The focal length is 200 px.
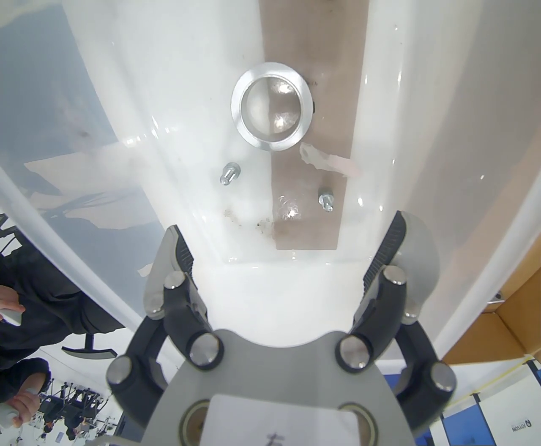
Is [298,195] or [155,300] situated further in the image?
[298,195]

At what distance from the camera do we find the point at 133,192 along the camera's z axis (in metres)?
0.169

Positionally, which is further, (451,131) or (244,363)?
(451,131)

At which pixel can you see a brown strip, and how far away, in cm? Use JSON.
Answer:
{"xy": [312, 84], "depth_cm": 12.5}

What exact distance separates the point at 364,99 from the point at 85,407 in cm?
625.6

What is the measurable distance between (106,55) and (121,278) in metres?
0.141

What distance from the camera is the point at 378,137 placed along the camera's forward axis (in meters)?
0.143

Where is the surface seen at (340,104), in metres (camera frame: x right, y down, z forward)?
(0.041, -0.071, 0.131)

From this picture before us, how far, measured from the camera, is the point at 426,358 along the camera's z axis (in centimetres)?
6.9

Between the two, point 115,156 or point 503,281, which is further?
point 115,156

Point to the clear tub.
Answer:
(126,127)

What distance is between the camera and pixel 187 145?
0.490 feet

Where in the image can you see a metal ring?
[273,110]

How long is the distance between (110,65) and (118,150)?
2.31 inches

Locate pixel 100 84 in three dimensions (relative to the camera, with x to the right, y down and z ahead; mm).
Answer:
(-120, -87, 124)

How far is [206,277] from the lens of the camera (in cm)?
24.3

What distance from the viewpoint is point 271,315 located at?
0.966 ft

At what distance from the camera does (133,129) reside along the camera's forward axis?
14.2cm

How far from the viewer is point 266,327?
12.47 inches

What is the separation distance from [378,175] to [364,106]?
0.054 meters
